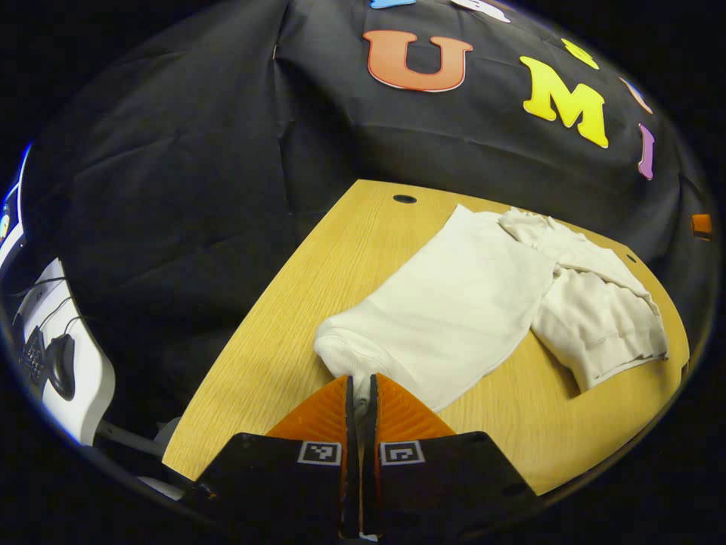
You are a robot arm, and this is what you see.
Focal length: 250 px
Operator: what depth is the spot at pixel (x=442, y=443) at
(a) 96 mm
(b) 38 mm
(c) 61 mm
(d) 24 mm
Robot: (c) 61 mm
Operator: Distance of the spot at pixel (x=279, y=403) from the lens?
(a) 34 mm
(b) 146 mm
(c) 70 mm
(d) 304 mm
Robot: (b) 146 mm
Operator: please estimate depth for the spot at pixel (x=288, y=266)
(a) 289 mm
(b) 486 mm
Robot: (a) 289 mm
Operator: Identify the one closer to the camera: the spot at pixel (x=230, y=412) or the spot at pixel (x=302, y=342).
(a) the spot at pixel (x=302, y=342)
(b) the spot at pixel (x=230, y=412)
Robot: (b) the spot at pixel (x=230, y=412)
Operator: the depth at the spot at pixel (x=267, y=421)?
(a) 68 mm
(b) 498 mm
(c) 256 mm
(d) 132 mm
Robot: (d) 132 mm
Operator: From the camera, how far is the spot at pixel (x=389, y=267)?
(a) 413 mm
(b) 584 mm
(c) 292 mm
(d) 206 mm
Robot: (c) 292 mm
